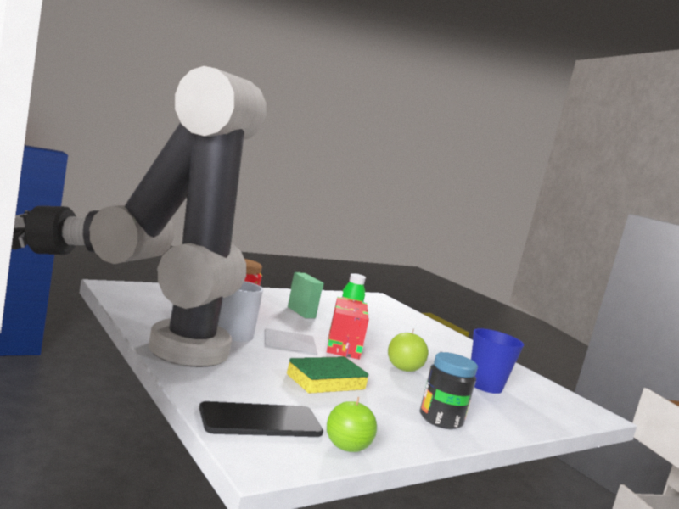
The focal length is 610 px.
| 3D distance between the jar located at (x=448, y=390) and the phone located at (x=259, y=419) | 11 in. |
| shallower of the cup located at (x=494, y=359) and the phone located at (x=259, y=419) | The phone. |
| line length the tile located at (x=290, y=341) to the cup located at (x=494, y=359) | 14 in. |
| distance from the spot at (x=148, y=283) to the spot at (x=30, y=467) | 44 in. |
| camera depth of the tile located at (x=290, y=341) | 43 in. |
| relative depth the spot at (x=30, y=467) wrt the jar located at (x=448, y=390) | 43 in. |
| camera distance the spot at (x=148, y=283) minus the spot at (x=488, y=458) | 17 in. |
